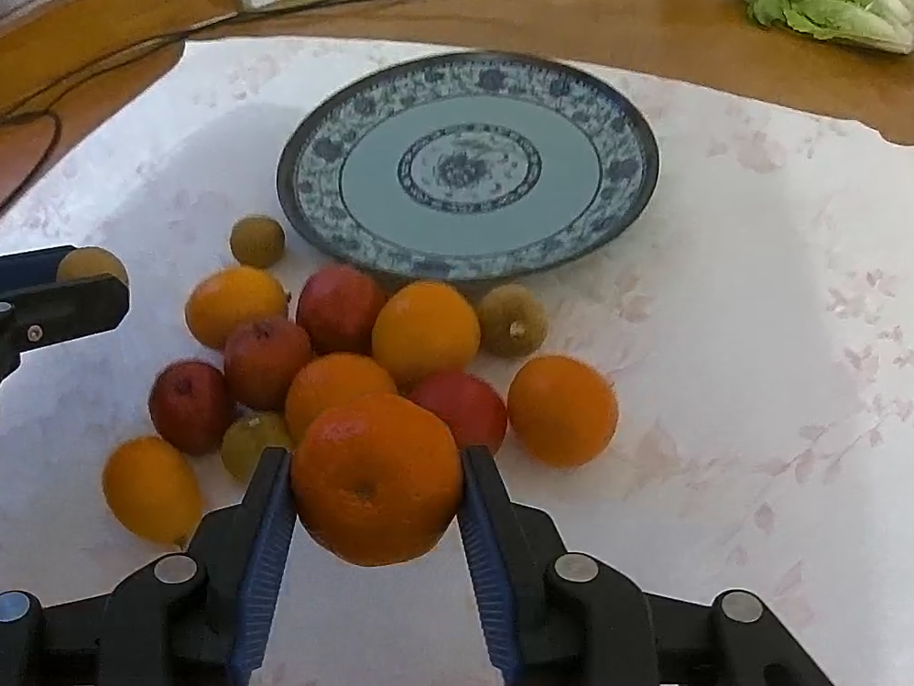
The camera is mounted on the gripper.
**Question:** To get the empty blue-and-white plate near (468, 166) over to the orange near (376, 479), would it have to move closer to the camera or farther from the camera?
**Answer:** closer

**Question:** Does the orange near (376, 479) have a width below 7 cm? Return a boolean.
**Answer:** true

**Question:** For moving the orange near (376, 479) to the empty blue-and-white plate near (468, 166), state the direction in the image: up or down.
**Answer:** up

